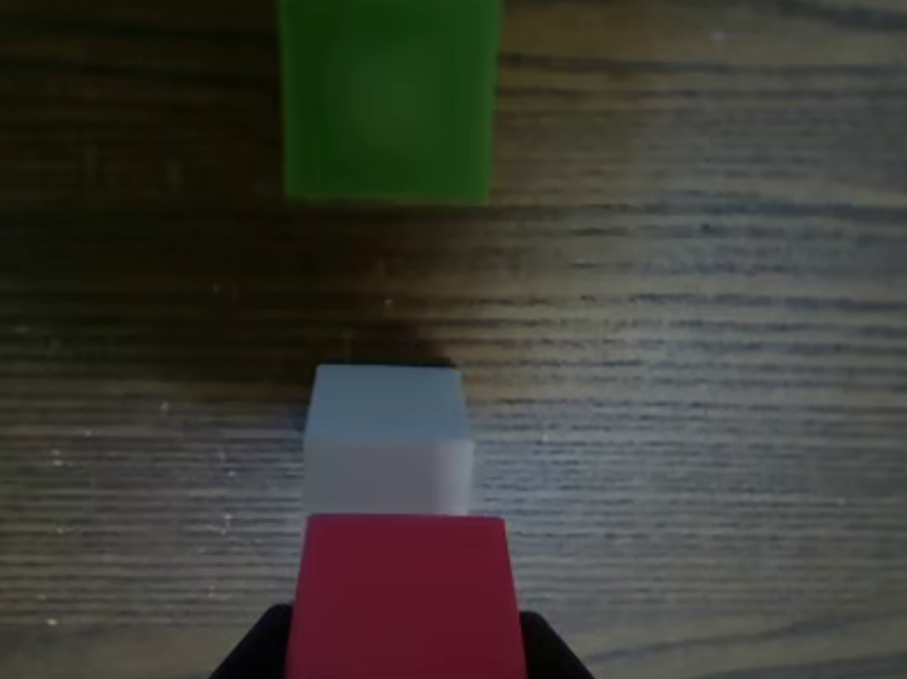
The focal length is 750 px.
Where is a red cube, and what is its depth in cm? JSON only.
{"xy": [402, 673], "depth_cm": 7.7}
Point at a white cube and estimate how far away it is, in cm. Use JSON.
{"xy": [389, 432], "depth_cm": 11.3}
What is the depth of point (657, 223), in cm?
12.4
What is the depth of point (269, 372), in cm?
13.5
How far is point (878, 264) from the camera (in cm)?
12.8
